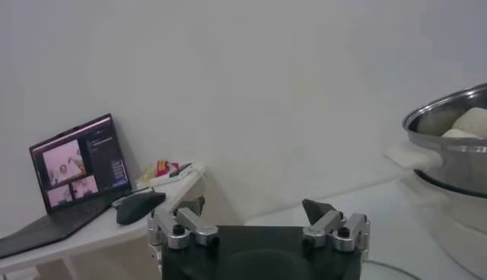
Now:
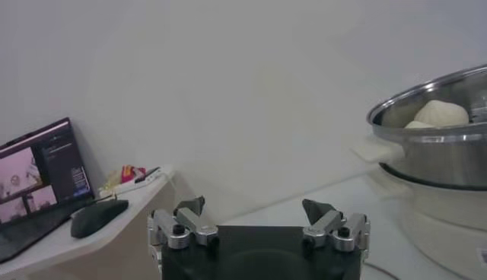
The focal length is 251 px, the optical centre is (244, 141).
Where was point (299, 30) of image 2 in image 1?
[333, 33]
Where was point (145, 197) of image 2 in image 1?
[180, 190]
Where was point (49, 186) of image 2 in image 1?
[92, 176]
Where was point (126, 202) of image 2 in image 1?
[163, 194]
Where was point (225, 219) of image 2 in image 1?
[250, 217]
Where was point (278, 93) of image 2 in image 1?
[309, 95]
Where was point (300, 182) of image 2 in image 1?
[328, 184]
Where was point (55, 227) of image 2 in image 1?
[99, 213]
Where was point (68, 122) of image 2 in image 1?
[110, 117]
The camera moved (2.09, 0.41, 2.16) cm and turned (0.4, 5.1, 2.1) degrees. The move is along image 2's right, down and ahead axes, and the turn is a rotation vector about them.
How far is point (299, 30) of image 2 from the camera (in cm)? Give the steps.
Same point in image 1: (333, 33)
Lens distortion: small
Corrected for the turn = (333, 33) rotated by (-0.4, -5.1, -2.1) degrees = (305, 35)
Parallax in x = 305 − 299 = 6 px, too small to triangulate
Depth ≈ 62.7 cm
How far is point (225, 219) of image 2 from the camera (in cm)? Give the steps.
Same point in image 1: (250, 217)
Lens distortion: small
Corrected for the turn = (250, 217) rotated by (-0.4, -5.1, -2.1) degrees = (230, 219)
Parallax in x = 230 − 225 = 5 px, too small to triangulate
Depth ≈ 75.1 cm
